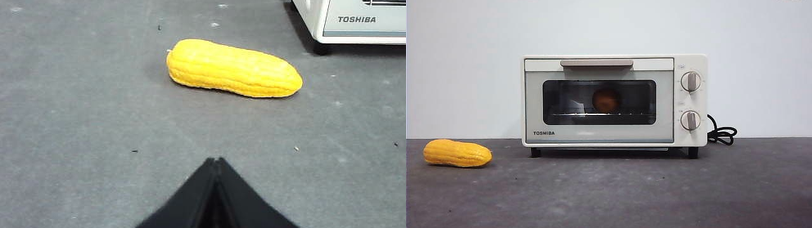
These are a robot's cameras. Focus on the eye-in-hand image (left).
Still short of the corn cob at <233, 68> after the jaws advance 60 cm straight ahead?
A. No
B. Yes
A.
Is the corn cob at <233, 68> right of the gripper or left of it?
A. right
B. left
A.
